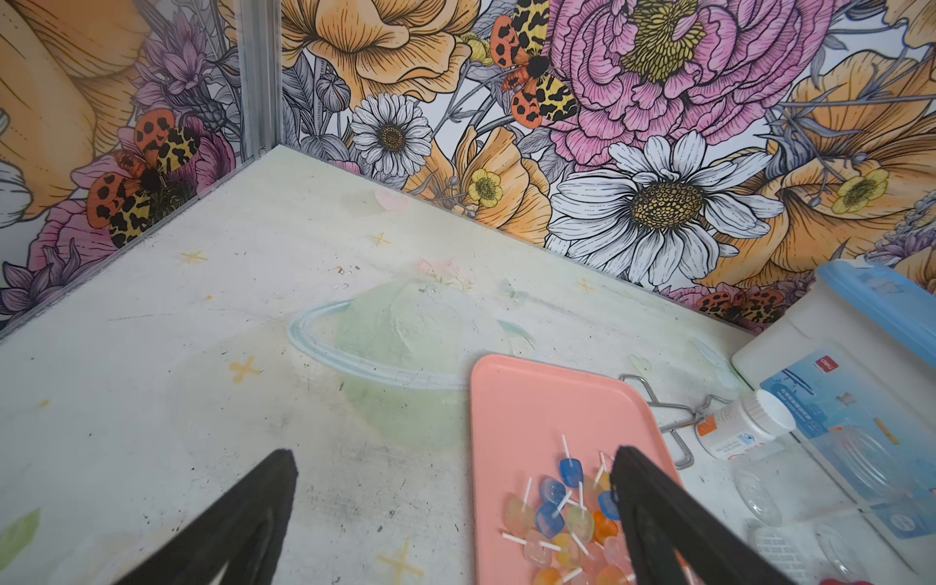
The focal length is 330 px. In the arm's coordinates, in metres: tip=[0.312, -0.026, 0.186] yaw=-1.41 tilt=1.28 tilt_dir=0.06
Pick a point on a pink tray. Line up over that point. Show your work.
Pink tray: at (534, 400)
Spot straight below the gripper: (369, 566)
Gap right in the picture: about 0.148 m
Gap up in the picture: about 0.132 m
Picture right, in the arm's axes = (cos(yaw), sin(yaw)) = (cos(-1.41), sin(-1.41)) = (0.160, -0.987)
Picture up, in the arm's axes = (-sin(yaw), cos(yaw)) = (0.987, 0.160)
Move = gap right * picture right + gap up * picture up = 0.148 * (0.160, -0.987) + 0.132 * (0.987, 0.160) = (0.154, -0.125) m
Target = tip + move = (0.312, -0.026) + (0.154, -0.125) = (0.466, -0.151) m
Distance to move = sqrt(0.154^2 + (-0.125)^2) = 0.198 m
Already lined up (within 0.02 m)? 0.198 >= 0.02, so no
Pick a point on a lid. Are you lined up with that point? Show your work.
Lid: at (762, 405)
Spot straight below the gripper: (369, 566)
Gap right in the picture: about 0.370 m
Gap up in the picture: about 0.125 m
Picture right, in the arm's axes = (cos(yaw), sin(yaw)) = (cos(-1.41), sin(-1.41)) = (0.160, -0.987)
Picture up, in the arm's axes = (-sin(yaw), cos(yaw)) = (0.987, 0.160)
Move = gap right * picture right + gap up * picture up = 0.370 * (0.160, -0.987) + 0.125 * (0.987, 0.160) = (0.183, -0.345) m
Target = tip + move = (0.312, -0.026) + (0.183, -0.345) = (0.495, -0.371) m
Distance to move = sqrt(0.183^2 + (-0.345)^2) = 0.391 m
Lined up (within 0.02 m)? 0.391 >= 0.02, so no
